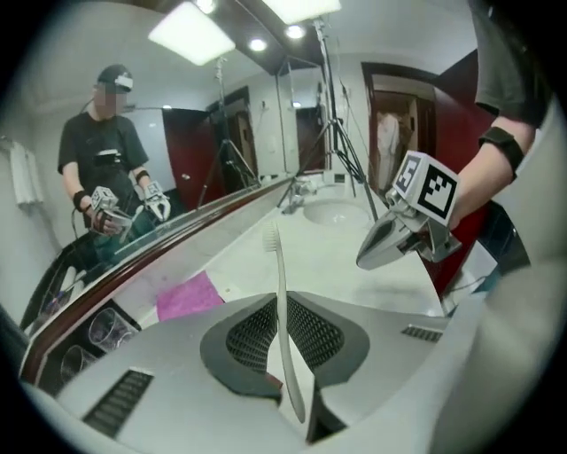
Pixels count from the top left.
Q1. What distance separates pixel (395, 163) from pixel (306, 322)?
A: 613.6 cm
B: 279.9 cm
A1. B

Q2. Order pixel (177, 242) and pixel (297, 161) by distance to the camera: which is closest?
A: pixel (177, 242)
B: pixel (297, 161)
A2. A

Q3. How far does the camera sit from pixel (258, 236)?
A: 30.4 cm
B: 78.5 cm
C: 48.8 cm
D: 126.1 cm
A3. C

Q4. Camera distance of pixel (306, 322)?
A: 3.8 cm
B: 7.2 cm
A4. B

